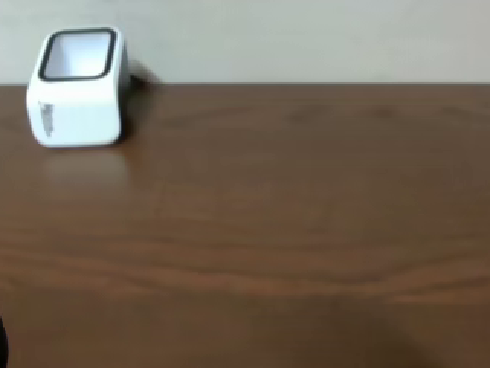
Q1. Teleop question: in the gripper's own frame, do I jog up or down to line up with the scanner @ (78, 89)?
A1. down

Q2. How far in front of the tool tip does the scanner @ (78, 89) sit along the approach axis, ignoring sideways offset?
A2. 0.376 metres

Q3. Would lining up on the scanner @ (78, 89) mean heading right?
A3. no

